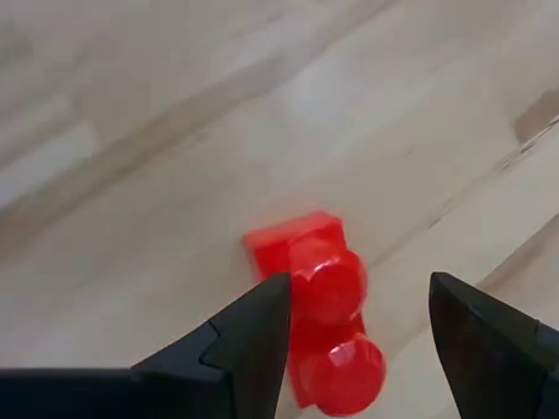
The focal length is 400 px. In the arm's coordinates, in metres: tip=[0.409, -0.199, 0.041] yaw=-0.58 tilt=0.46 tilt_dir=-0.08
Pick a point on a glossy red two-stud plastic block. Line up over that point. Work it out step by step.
Glossy red two-stud plastic block: at (322, 310)
Where the gripper would land: (351, 284)
Error right in the picture ~ -0.010 m
Error up in the picture ~ -0.007 m
Picture right, in the arm's axes = (cos(yaw), sin(yaw)) = (cos(-0.58), sin(-0.58)) = (0.836, -0.548)
Picture up, in the arm's axes = (-sin(yaw), cos(yaw)) = (0.548, 0.836)
Move = error right * picture right + error up * picture up = -0.010 * (0.836, -0.548) + (-0.007) * (0.548, 0.836) = (-0.012, 0.000) m
New position = tip + move = (0.409, -0.199) + (-0.012, 0.000) = (0.397, -0.199) m
Length of the move = sqrt((-0.012)**2 + 0.000**2) = 0.012 m
Lined up already (within 0.02 m)? 0.012 < 0.02, so yes
